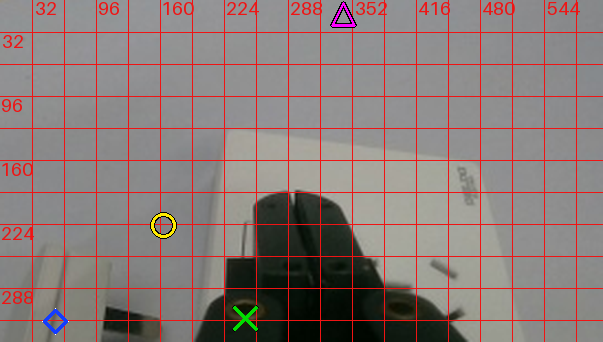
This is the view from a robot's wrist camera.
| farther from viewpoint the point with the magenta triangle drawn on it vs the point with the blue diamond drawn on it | The point with the magenta triangle drawn on it |
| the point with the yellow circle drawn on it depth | 15.2 cm |
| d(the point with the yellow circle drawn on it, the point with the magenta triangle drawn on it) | 14.6 cm |
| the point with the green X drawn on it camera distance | 6.8 cm |
